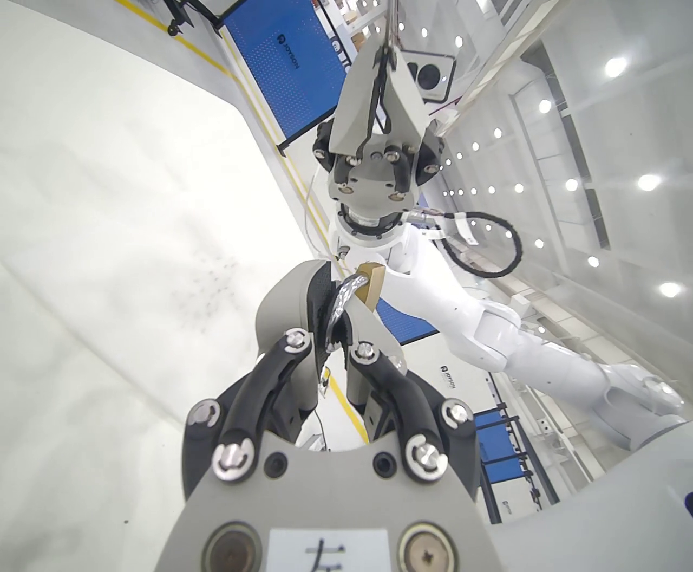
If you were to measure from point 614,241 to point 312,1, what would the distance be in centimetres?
546.7

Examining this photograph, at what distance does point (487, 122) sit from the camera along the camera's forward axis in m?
5.46

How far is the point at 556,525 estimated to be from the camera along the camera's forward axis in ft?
0.98

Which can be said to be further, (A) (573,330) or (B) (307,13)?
(A) (573,330)

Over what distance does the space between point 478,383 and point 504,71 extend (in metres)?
5.56

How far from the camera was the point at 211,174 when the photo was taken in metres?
0.40

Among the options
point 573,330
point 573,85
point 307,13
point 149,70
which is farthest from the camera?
point 573,330

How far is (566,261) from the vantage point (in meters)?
5.08

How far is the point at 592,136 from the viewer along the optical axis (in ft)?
11.73

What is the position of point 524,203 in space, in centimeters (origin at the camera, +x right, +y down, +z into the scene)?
(406.8, -179.2, 545.9)

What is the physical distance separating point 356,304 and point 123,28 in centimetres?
221.3

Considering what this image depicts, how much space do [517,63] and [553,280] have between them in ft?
14.05

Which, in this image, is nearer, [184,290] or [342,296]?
[342,296]

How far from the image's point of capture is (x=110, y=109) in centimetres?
26.5

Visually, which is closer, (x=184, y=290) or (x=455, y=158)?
(x=184, y=290)

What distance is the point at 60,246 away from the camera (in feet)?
0.61

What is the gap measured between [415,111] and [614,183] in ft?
18.33

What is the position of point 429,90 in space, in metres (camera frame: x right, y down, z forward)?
(0.077, -0.163, 0.209)

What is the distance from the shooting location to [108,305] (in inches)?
8.00

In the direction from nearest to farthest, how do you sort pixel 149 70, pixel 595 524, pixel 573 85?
pixel 595 524 → pixel 149 70 → pixel 573 85

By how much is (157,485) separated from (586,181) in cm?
601.5

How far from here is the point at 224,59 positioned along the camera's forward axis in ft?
7.79

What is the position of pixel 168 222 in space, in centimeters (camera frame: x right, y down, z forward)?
(-19.3, -7.3, 29.0)
